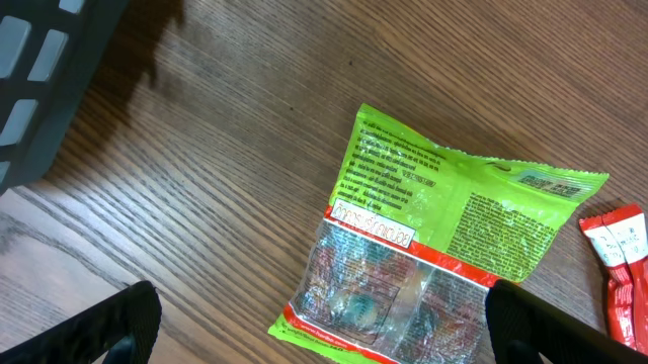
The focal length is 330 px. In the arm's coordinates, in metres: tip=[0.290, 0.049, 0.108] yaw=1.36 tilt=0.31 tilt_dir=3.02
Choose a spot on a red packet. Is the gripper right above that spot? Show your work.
Red packet: at (624, 221)
Going straight down, the gripper lands at: (329, 213)
Error right in the picture ≈ 0.184 m
Error up in the picture ≈ -0.005 m
Picture right, in the arm's axes = (cos(yaw), sin(yaw)) = (cos(1.36), sin(1.36)) = (0.209, 0.978)
Picture up, in the arm's axes = (-sin(yaw), cos(yaw)) = (-0.978, 0.209)
Move = error right · picture right + error up · picture up = 0.184 · (0.209, 0.978) + (-0.005) · (-0.978, 0.209) = (0.043, 0.179) m
Goal = tip + move = (0.290, 0.049) + (0.043, 0.179) = (0.333, 0.228) m
Distance to move = √(0.043² + 0.179²) = 0.184 m
Lined up (within 0.02 m)? 0.184 ≥ 0.02, so no
